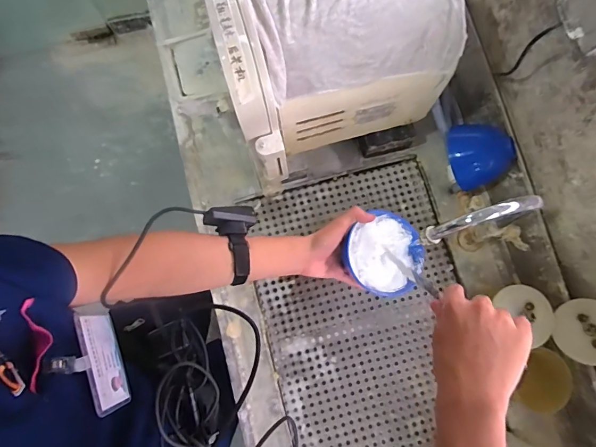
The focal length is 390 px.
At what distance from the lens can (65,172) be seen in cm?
160.6

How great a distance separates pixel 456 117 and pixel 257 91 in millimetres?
534

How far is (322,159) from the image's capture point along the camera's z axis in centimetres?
81.4

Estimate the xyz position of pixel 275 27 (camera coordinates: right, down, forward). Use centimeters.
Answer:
(-2.9, -25.3, 50.7)

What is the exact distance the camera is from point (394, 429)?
0.731m

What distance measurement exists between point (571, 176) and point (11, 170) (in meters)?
1.889

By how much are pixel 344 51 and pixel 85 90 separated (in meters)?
1.496

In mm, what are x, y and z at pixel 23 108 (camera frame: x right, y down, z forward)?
(-1151, -482, 1641)

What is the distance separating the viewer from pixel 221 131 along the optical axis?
831 millimetres

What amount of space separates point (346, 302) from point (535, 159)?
444mm

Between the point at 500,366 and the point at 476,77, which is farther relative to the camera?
the point at 476,77

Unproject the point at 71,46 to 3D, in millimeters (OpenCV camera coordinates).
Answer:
(-958, -751, 1657)

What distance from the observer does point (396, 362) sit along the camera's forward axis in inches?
29.74

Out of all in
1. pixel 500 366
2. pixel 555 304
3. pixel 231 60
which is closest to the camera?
pixel 500 366

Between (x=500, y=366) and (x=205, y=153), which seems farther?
(x=205, y=153)

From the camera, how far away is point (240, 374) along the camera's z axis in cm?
74.4

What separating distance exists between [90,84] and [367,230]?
154.4cm

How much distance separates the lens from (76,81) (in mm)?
1639

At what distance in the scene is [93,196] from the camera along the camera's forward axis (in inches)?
62.95

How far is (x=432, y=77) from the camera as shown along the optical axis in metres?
0.584

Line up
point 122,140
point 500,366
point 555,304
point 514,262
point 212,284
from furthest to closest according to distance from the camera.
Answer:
point 122,140
point 514,262
point 555,304
point 212,284
point 500,366

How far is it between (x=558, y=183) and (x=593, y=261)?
0.143 meters

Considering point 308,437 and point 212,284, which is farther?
point 308,437
